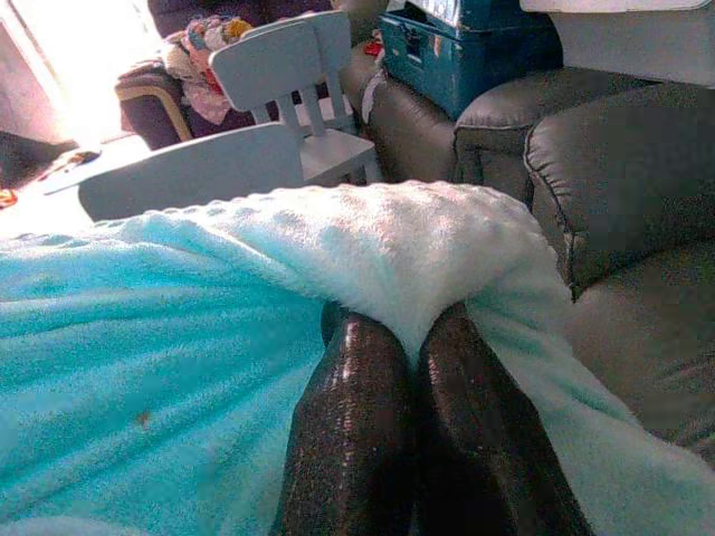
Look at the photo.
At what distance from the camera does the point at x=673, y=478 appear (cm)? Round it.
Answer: 8 centimetres.
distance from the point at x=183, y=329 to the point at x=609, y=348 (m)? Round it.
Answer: Approximately 0.59 metres.
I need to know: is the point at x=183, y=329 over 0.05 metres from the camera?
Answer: yes
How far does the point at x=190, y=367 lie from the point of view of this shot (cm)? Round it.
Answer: Estimated at 9 centimetres.
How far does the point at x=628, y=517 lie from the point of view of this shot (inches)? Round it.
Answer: I'd estimate 3 inches.
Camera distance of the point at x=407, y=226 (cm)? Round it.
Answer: Depth: 9 centimetres.
